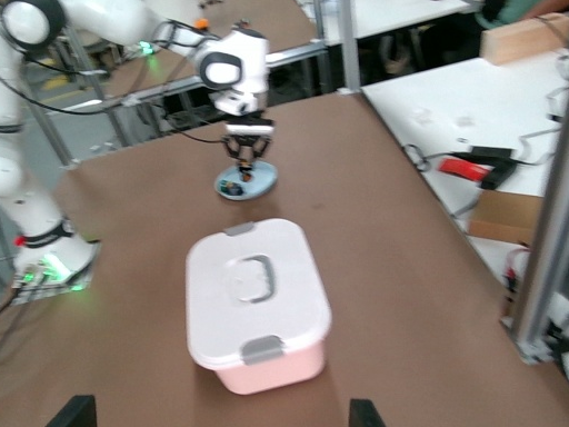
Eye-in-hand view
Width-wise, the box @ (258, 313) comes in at 23.9 centimeters.
